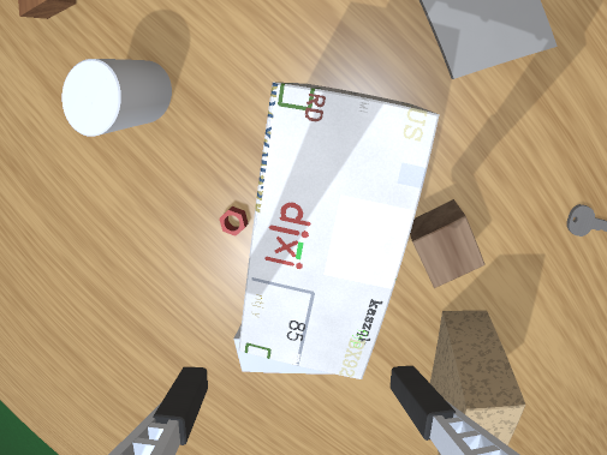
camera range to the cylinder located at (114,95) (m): 0.176
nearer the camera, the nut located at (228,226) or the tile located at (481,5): tile
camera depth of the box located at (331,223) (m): 0.152
